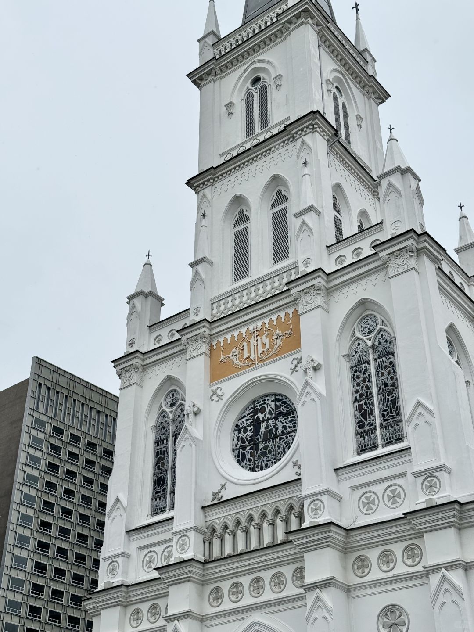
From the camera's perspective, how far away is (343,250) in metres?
24.9

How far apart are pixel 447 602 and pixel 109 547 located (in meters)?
11.2

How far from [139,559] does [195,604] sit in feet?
10.4

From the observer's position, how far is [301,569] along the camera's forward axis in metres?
20.4

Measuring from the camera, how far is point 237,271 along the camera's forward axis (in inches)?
1096

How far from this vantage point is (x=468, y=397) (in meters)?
22.2

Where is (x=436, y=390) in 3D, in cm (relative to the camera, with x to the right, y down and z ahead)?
(501, 186, 2048)

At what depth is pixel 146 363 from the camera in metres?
28.0

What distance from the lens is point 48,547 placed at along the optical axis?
161ft

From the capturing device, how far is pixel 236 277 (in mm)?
27719

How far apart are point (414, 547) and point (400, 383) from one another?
440cm

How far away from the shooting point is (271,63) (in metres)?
31.6

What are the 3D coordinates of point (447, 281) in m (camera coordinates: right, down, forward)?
(6.01, -0.99, 23.41)

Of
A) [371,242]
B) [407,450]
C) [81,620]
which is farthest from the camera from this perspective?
[81,620]

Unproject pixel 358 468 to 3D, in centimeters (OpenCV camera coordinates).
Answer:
(310, 391, 2089)

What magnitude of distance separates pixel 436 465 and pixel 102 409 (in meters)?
39.7

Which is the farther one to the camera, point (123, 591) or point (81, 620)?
point (81, 620)

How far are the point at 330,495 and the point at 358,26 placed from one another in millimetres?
24502

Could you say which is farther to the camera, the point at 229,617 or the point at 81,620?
the point at 81,620

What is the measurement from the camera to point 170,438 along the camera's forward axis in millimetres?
26125

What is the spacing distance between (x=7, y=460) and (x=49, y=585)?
7.97 meters

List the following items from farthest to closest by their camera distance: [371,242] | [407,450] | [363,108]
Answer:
[363,108], [371,242], [407,450]
